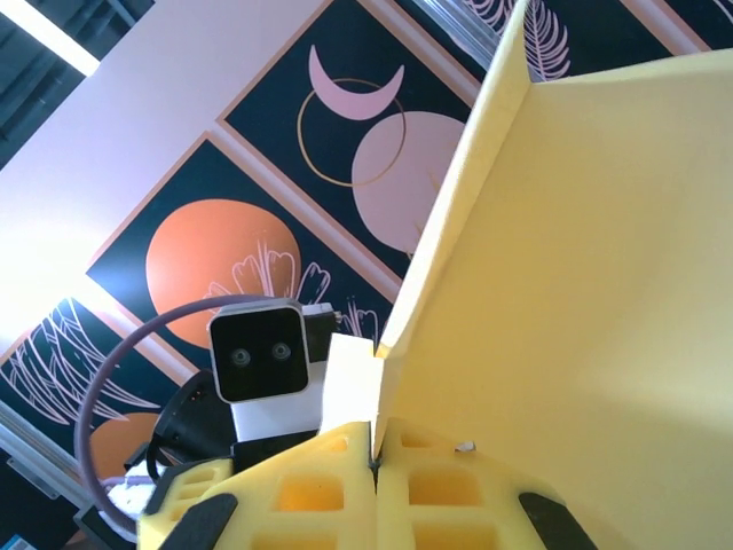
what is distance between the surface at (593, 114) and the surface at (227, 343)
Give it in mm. Around 186 mm, point to point.
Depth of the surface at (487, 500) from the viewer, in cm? It's 6.1 cm away.
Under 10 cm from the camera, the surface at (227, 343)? No
